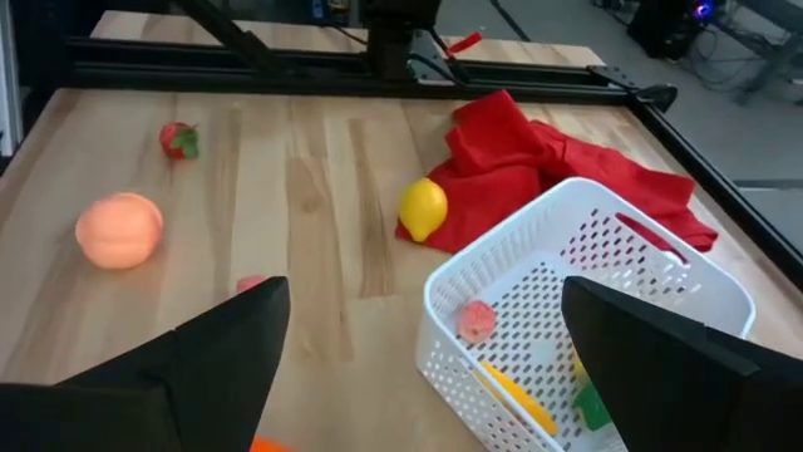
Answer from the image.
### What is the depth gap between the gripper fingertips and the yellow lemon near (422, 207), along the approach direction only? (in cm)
Something like 23.6 cm.

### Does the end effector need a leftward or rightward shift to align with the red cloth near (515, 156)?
Looks like right.

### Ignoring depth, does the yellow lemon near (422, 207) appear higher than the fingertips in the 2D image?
Yes.

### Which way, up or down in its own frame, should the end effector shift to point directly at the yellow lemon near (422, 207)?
The gripper should go down.

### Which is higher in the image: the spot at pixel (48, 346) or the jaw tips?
The jaw tips are higher in the image.

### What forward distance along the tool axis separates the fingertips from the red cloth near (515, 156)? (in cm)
The red cloth near (515, 156): 31.4 cm.

